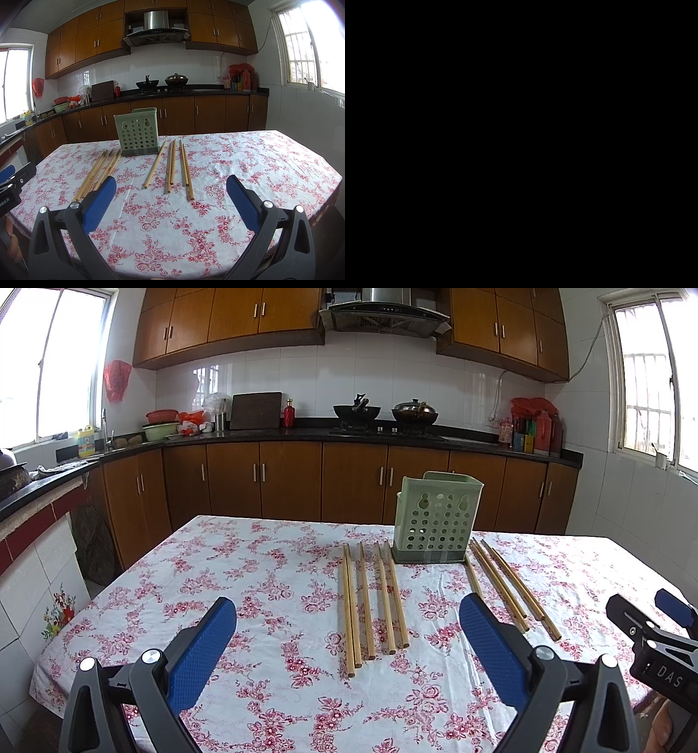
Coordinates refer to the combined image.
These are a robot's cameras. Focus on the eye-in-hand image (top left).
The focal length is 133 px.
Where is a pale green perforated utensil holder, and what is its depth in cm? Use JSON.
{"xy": [138, 133], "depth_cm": 39.7}
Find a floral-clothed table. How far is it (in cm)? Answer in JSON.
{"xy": [248, 164], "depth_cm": 33.2}
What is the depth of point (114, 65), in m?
1.728
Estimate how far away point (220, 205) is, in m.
0.220
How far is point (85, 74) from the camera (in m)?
1.722
